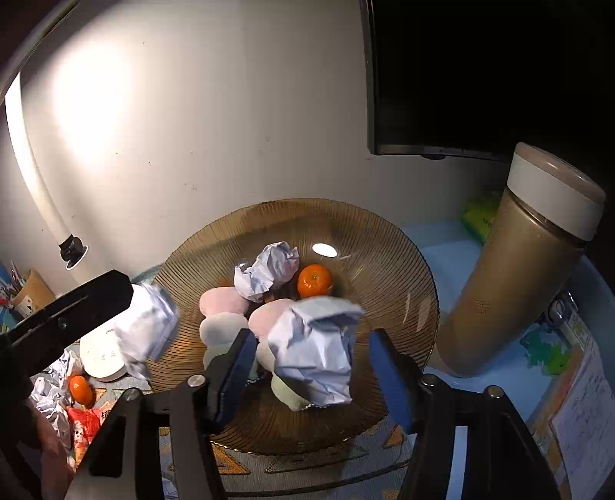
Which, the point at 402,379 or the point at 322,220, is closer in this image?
the point at 402,379

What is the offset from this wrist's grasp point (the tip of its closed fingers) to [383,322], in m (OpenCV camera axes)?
(0.068, 0.011, 0.089)

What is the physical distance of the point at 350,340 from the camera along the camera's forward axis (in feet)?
0.367

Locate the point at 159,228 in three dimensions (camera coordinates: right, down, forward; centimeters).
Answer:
(-20.6, -6.1, 27.3)

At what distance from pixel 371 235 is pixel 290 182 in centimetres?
11.7

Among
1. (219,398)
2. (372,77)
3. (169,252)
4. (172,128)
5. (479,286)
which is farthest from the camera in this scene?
(169,252)

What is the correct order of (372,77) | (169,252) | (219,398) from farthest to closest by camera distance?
1. (169,252)
2. (372,77)
3. (219,398)

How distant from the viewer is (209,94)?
0.584 ft

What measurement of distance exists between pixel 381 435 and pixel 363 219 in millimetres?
219

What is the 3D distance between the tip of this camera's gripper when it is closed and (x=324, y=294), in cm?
11.8

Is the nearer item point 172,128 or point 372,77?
point 372,77

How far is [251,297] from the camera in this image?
9.48 inches

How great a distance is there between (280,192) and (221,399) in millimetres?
257

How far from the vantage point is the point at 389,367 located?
0.088 metres

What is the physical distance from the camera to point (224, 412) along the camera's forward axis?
0.204 feet

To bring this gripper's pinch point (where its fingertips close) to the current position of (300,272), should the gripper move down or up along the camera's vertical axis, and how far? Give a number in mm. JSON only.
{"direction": "up", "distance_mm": 38}

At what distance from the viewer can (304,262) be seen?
284 mm

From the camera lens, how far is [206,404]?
64mm

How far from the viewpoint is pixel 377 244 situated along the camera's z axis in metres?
0.243

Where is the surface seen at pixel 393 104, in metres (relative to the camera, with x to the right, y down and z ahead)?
(0.058, -0.118, 0.128)

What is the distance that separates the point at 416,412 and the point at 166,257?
1.170ft

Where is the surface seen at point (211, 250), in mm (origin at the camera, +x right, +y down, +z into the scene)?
(-122, -27, 274)

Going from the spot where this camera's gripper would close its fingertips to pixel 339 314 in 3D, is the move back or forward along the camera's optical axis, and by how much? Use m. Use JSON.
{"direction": "back", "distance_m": 0.018}

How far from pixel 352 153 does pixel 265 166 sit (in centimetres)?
10.6

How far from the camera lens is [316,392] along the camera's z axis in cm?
10.4

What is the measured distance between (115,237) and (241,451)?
328 millimetres
